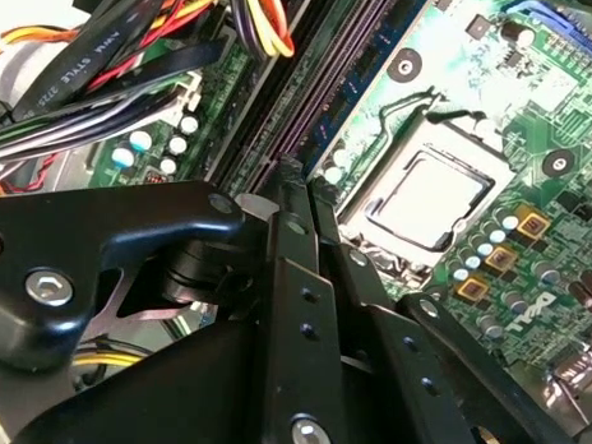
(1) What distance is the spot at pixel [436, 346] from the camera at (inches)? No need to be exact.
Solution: around 4 in
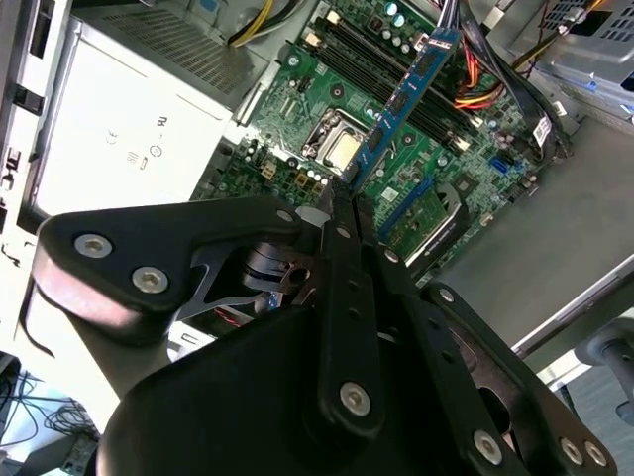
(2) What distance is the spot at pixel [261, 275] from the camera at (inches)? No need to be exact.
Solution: around 4 in
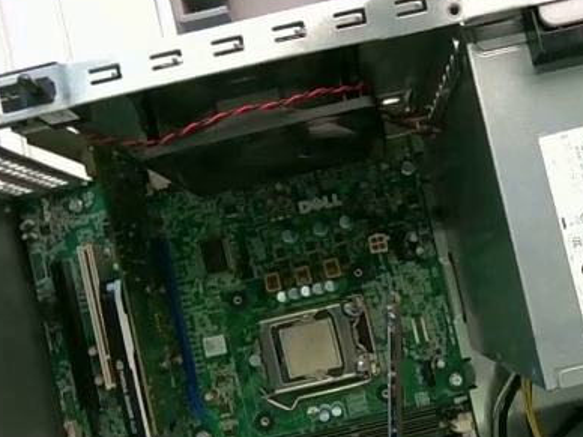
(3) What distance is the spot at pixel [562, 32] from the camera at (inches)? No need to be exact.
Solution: around 8 in
